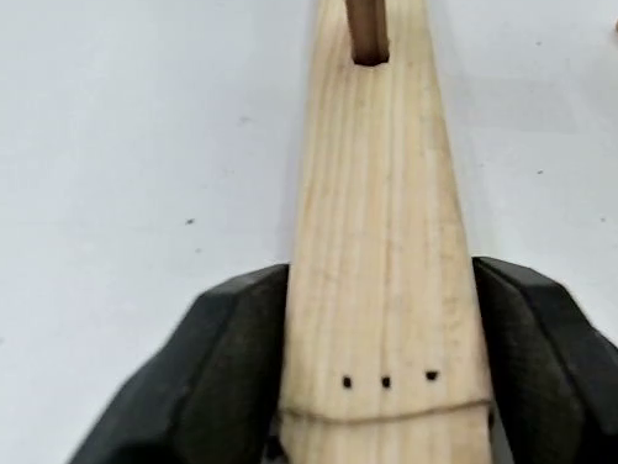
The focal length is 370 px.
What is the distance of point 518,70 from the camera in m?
0.150

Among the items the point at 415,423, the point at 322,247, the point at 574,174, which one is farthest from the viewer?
the point at 574,174

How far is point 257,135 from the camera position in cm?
14.0

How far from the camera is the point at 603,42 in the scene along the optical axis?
0.515 feet

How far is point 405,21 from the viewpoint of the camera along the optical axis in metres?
0.125

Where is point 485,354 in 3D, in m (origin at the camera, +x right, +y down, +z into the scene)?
(0.034, 0.024, 0.068)

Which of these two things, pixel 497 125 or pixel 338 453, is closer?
pixel 338 453

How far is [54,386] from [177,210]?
0.057 meters

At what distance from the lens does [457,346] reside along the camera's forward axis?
6.8 centimetres

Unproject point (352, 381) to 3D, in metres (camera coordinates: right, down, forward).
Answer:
(0.008, 0.028, 0.067)

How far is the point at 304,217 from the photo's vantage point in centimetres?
9.3

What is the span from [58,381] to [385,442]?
0.086 m

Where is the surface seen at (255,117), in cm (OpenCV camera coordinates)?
(-1.9, -4.2, 14.5)

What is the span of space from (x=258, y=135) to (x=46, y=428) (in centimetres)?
10.4

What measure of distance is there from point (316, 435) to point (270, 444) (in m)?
0.017

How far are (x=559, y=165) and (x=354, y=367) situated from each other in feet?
0.348

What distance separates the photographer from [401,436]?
0.200 feet

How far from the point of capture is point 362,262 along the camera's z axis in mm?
81

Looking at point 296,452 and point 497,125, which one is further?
point 497,125

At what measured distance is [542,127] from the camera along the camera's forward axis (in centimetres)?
13.2

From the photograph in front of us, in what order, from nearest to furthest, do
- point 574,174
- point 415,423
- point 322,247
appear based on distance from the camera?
point 415,423 < point 322,247 < point 574,174
